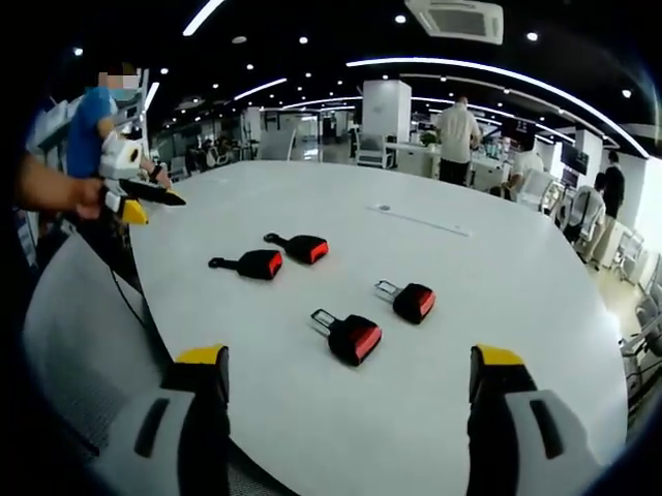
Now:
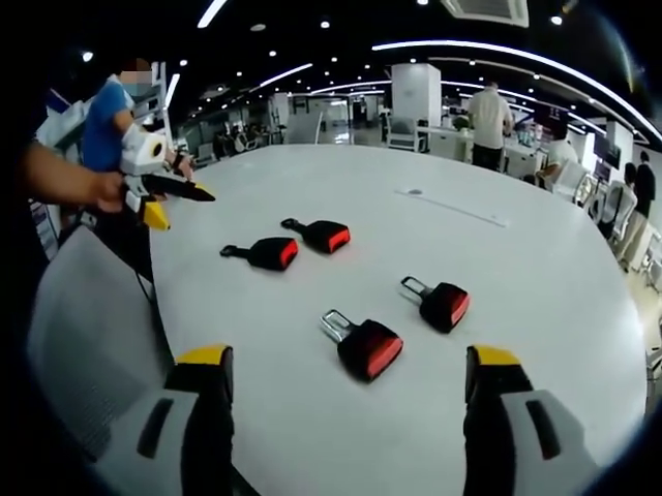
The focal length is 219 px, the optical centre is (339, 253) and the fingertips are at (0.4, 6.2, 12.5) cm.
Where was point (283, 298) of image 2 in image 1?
[272, 303]
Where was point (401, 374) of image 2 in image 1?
[383, 358]
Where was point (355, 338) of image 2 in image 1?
[341, 330]
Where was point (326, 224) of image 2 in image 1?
[307, 238]
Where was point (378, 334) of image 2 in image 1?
[360, 325]
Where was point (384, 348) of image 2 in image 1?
[366, 337]
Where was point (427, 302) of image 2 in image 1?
[399, 299]
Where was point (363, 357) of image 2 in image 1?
[350, 345]
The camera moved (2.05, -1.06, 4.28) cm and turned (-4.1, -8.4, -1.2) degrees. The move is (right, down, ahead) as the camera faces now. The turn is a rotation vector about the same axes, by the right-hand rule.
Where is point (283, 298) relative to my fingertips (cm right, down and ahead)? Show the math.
Match in image 1: (272, 303)
Lens distortion: too large to triangulate
Depth ≈ 27.2 cm
Right of the camera ≈ -7.2 cm
Down from the camera ≈ 5.7 cm
From the fingertips = (right, down, depth) - fingertips = (-7.2, 5.7, 27.2) - (0.4, 6.2, 12.5) = (-7.6, -0.5, 14.7) cm
If I closed now, would that point be between the fingertips? no
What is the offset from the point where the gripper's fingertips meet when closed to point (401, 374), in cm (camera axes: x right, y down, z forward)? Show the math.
Match in image 1: (383, 358)
Lens distortion: too large to triangulate
Depth ≈ 18.0 cm
Right of the camera ≈ 5.9 cm
Down from the camera ≈ 11.6 cm
From the fingertips = (right, down, depth) - fingertips = (5.9, 11.6, 18.0) - (0.4, 6.2, 12.5) = (5.5, 5.4, 5.5) cm
If I closed now, would that point be between the fingertips? no
